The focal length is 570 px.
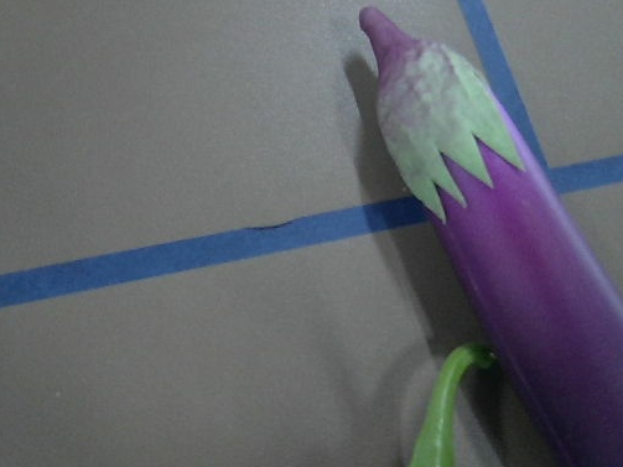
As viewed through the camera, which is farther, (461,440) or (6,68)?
(6,68)

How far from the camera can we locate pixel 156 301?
0.18 meters

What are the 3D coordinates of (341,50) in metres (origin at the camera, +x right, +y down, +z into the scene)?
(0.011, -0.068, 0.214)

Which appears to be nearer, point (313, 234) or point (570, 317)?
point (570, 317)

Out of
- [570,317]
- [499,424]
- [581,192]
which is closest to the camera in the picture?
[570,317]

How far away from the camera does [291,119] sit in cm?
20.3

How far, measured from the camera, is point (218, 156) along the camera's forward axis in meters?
0.20

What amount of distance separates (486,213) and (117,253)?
4.49 inches

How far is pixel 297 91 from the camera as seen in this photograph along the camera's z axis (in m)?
0.21

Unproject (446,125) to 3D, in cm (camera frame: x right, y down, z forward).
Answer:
(4.0, -3.2, 17.2)

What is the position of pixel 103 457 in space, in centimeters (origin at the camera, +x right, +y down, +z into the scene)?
(-6.0, 6.5, 16.5)

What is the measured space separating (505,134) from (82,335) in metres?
0.14

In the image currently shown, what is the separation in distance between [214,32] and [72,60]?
5.0 centimetres

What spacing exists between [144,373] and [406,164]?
0.10 m

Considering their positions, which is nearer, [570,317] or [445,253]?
[570,317]

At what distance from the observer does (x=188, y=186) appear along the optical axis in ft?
0.63

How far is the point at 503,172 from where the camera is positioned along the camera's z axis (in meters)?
0.17

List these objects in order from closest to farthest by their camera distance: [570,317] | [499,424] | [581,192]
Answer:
1. [570,317]
2. [499,424]
3. [581,192]

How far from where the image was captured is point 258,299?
7.22 inches

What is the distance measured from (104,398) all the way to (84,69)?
0.11m

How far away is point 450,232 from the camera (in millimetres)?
175

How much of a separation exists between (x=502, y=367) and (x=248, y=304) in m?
0.08

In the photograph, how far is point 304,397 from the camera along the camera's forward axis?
0.579 ft
